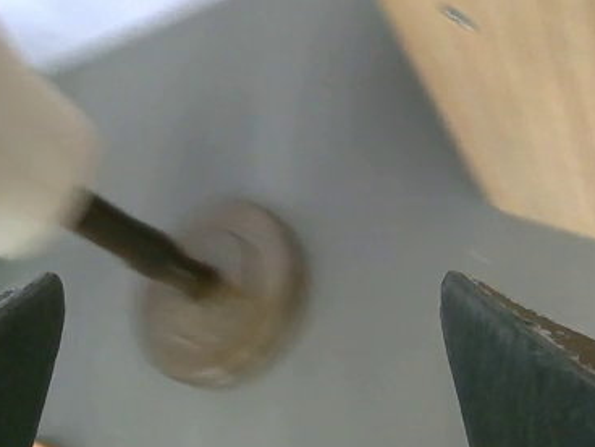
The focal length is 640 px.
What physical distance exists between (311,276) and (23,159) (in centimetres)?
25.0

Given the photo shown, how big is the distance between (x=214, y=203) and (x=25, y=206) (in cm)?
27.0

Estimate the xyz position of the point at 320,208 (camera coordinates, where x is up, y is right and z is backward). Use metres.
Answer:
(0.013, 0.018, -0.511)

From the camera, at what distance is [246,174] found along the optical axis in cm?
56.6

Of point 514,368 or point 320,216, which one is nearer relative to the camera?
point 514,368

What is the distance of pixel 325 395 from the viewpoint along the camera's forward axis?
444mm

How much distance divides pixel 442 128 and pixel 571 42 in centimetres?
25.0

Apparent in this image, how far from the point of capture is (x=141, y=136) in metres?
0.661

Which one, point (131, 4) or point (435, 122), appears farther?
point (131, 4)

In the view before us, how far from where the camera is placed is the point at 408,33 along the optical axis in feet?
0.946

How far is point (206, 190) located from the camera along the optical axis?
1.913ft

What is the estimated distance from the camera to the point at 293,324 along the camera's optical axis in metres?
0.473

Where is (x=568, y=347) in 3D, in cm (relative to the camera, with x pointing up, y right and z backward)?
(-1.9, 4.2, -10.1)

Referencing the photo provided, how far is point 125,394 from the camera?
1.731ft

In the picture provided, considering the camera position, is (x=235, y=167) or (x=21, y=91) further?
(x=235, y=167)

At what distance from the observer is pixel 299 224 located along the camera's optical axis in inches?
20.30

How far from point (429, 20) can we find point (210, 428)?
33.8 centimetres

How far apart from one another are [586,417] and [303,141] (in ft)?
1.558

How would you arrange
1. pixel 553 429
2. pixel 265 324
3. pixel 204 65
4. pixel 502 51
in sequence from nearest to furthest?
1. pixel 553 429
2. pixel 502 51
3. pixel 265 324
4. pixel 204 65

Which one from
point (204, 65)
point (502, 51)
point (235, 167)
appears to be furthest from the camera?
point (204, 65)

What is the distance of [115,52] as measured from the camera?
75.5 cm

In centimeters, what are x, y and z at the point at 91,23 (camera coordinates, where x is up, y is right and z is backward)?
(24.6, -25.4, -75.9)

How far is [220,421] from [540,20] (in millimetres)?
358
